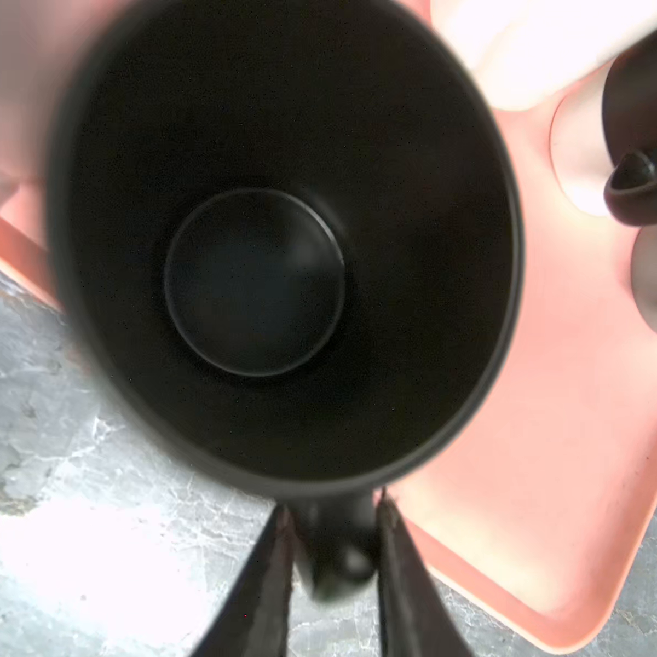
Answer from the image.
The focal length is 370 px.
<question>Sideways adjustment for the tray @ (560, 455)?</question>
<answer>Approximately 12.5 cm right.</answer>
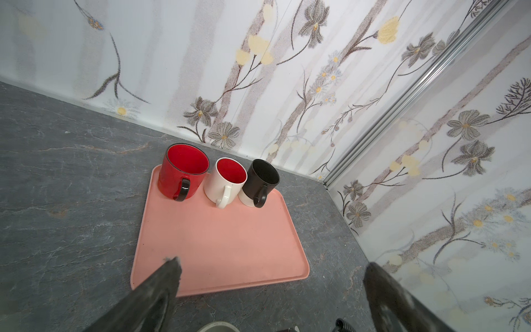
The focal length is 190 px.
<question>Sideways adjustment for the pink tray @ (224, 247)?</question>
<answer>Approximately 9.7 cm left.</answer>
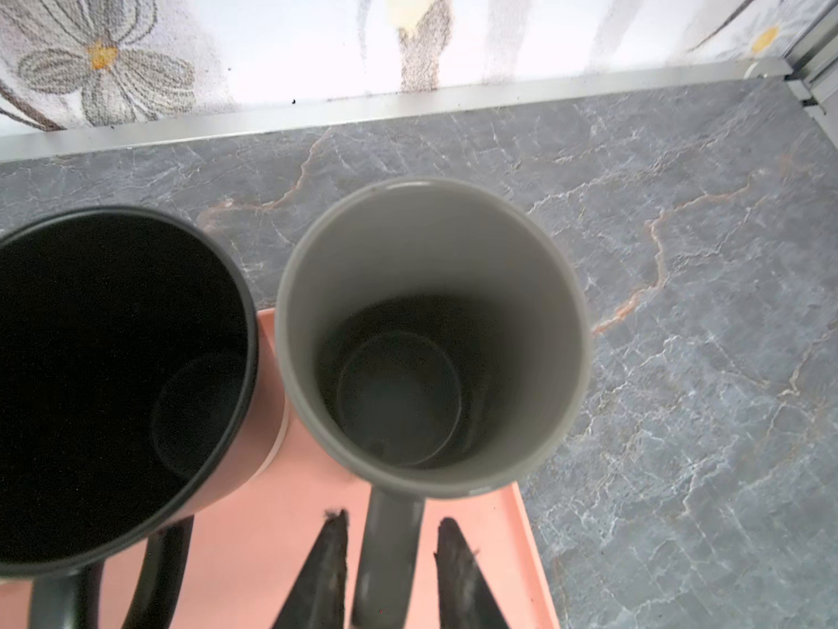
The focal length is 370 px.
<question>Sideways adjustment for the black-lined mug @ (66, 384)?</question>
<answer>Approximately 11.1 cm left.</answer>
